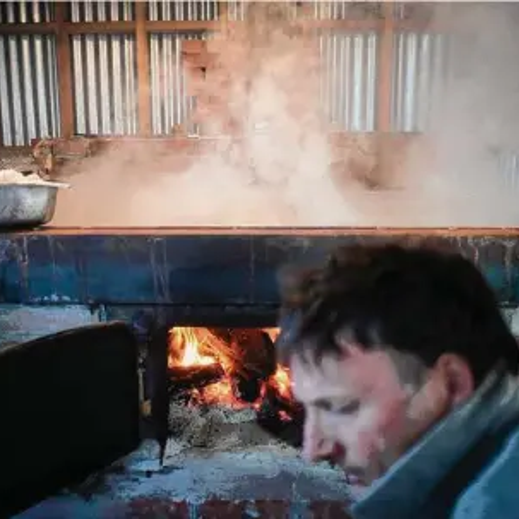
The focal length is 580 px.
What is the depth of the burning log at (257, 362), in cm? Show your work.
Edge pixels: (257, 329), (252, 402)
Real span ~ 36.4 cm
Span in pixels = sqrt((257 - 252)**2 + (402 - 329)**2) = 73 px
Distance from the camera = focal length * real span / span in pixels = 580 * 36.4 / 73 = 289.2 cm
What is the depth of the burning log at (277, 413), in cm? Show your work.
Edge pixels: (256, 410), (302, 439)
Real span ~ 25.6 cm
Span in pixels = sqrt((302 - 256)**2 + (439 - 410)**2) = 54 px
Distance from the camera = focal length * real span / span in pixels = 580 * 25.6 / 54 = 275.0 cm
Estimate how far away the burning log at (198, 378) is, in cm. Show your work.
Edge pixels: (168, 378), (221, 376)
Real span ~ 26.6 cm
Span in pixels = sqrt((221 - 168)**2 + (378 - 376)**2) = 53 px
Distance from the camera = focal length * real span / span in pixels = 580 * 26.6 / 53 = 291.1 cm
